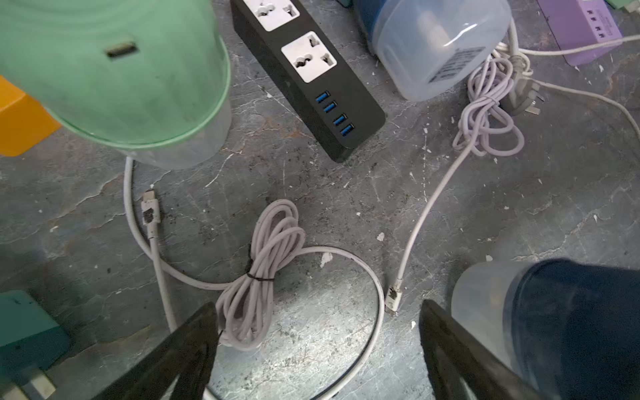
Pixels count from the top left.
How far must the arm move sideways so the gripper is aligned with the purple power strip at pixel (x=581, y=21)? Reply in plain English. The arm's lateral step to align the jaws with the purple power strip at pixel (x=581, y=21) is 320 millimetres right.
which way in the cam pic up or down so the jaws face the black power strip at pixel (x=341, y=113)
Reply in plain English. In this camera frame, the fingers aim at the black power strip at pixel (x=341, y=113) once they move up.
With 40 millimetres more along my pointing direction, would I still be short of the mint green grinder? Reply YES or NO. NO
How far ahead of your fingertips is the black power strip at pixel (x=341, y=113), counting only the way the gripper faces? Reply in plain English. Projected onto the approach axis, the distance from the fingertips to the black power strip at pixel (x=341, y=113) comes to 121 millimetres.
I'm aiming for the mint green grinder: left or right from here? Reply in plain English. To reach the mint green grinder, the hand has to go left.
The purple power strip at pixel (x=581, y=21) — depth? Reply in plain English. The range from the camera to the purple power strip at pixel (x=581, y=21) is 272 millimetres.
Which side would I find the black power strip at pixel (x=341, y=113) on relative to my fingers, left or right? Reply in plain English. To center on the black power strip at pixel (x=341, y=113), the arm must translate right.
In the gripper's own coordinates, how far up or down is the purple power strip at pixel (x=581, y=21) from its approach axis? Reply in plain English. In the wrist camera image, the vertical offset of the purple power strip at pixel (x=581, y=21) from the gripper's pointing line is 138 millimetres up.
